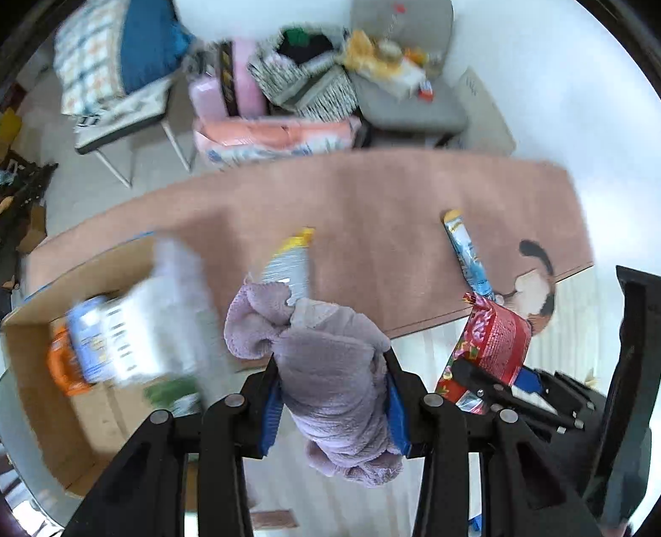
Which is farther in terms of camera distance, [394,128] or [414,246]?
[394,128]

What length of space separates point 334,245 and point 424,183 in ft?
0.554

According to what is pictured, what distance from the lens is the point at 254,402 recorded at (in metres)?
0.075

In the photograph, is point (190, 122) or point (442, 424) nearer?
point (442, 424)

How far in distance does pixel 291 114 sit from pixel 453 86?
26.10 inches

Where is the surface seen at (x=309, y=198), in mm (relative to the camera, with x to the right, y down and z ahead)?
(-27, -88, 322)

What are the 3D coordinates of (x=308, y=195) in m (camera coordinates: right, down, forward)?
(-0.028, -0.092, 0.322)

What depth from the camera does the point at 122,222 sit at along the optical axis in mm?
276

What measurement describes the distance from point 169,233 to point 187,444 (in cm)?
29.7

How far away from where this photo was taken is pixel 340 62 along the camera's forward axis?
70.8 cm

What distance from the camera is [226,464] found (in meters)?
0.046

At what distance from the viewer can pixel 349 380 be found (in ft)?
0.288

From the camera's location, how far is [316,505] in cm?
27.0

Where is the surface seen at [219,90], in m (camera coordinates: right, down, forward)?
(-0.335, -0.550, 0.612)

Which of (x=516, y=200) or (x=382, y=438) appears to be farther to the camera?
(x=516, y=200)

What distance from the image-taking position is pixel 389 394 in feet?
0.299

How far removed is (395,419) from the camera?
0.078 m

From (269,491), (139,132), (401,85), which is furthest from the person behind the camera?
(139,132)

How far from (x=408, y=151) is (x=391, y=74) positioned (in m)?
0.557

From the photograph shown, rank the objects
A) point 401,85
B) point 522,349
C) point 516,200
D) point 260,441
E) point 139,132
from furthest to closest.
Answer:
point 139,132
point 401,85
point 516,200
point 522,349
point 260,441

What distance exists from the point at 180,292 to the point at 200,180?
0.157 m

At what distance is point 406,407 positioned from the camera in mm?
74

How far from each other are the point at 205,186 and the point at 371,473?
34.4 centimetres
